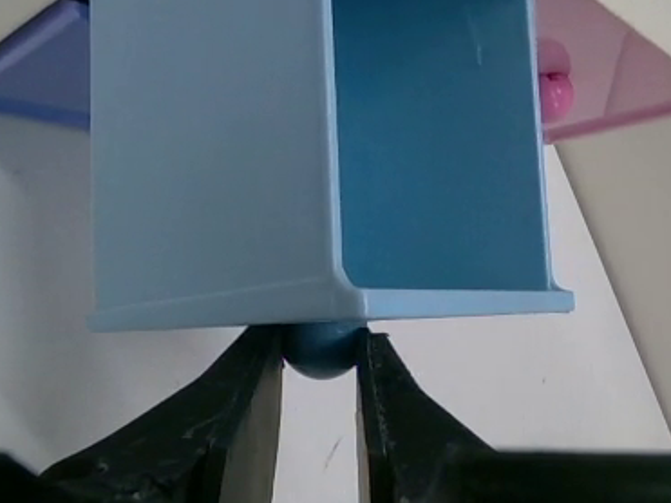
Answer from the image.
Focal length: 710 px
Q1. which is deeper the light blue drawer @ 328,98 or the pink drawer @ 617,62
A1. the pink drawer

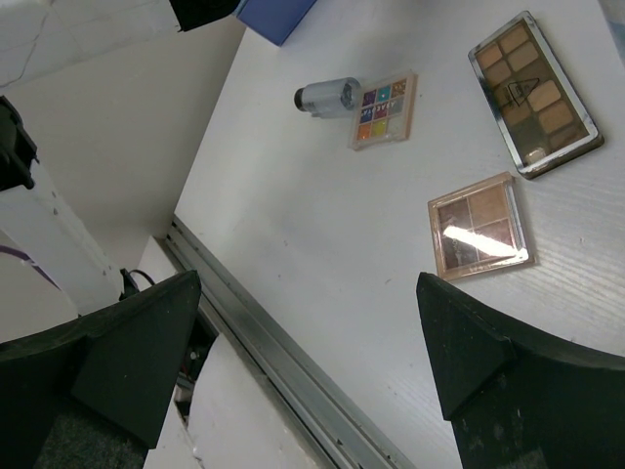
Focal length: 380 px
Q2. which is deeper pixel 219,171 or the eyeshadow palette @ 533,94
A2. pixel 219,171

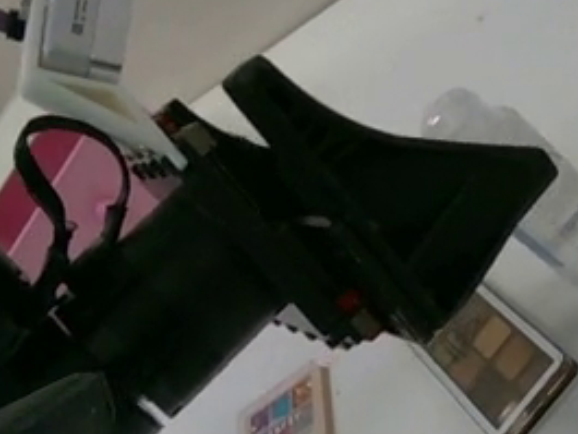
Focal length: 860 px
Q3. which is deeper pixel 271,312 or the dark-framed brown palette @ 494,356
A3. the dark-framed brown palette @ 494,356

